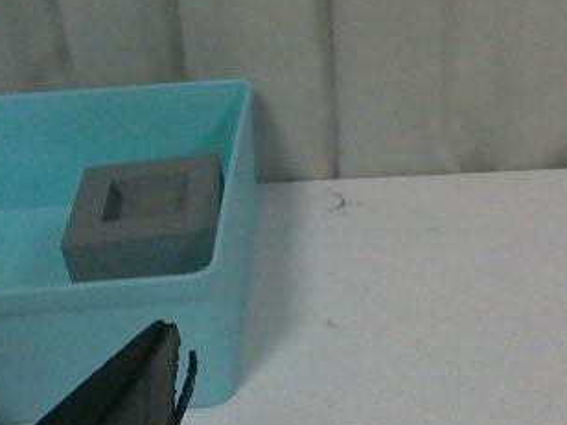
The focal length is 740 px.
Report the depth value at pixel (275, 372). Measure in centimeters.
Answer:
45.8 centimeters
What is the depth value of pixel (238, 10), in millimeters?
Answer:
535 millimeters
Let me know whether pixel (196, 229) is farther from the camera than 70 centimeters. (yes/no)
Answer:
no
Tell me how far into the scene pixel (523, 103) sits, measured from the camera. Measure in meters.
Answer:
0.577 meters
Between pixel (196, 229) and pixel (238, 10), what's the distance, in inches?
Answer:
7.3 inches
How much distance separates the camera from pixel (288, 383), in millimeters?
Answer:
450 millimeters
